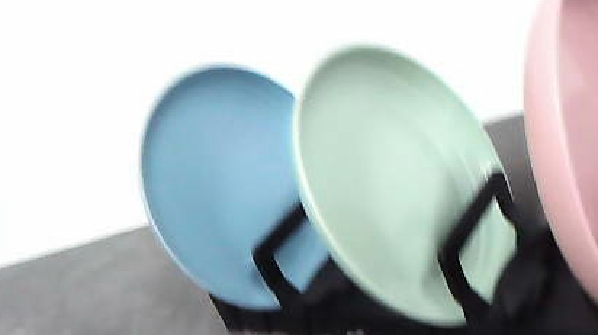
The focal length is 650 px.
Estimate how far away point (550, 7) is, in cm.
30.7
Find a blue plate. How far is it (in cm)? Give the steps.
Location: (218, 168)
Endpoints: (213, 67), (227, 300)
Size in pixels = √((227 - 213)² + (300 - 67)²) = 233 px
Physical size ≈ 18.7 cm
Distance = focal length · physical size / size in pixels = 650 · 18.7 / 233 = 52.2 cm
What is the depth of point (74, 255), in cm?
86.6
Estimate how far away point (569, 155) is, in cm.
28.7
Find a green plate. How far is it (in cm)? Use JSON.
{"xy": [395, 157], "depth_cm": 48.0}
